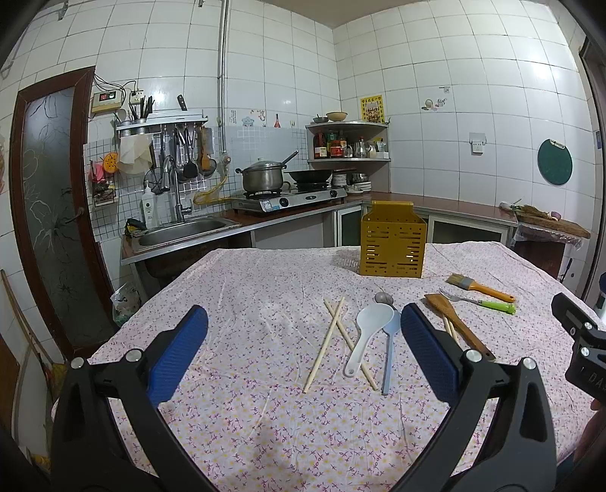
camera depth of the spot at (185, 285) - 51 centimeters
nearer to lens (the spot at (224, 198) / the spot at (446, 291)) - The spot at (446, 291)
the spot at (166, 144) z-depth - 115 centimeters
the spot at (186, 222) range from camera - 121 centimeters
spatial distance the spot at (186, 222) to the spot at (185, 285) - 82 centimeters
